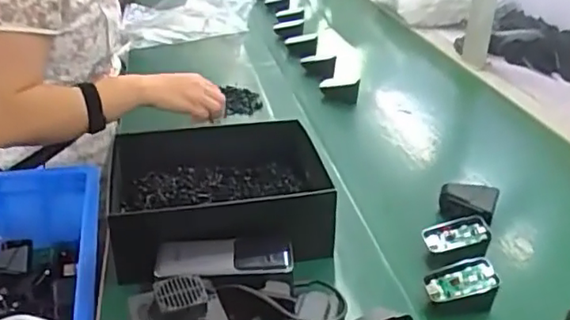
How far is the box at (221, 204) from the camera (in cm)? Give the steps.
Edge pixels: (107, 217), (336, 195)
True span ≈ 26.2 cm
Span in pixels = √((336 - 107)² + (217 - 195)²) = 230 px
Focal length ≈ 600 px
Distance from the camera = focal length · true span / span in pixels = 600 · 26.2 / 230 = 68.3 cm
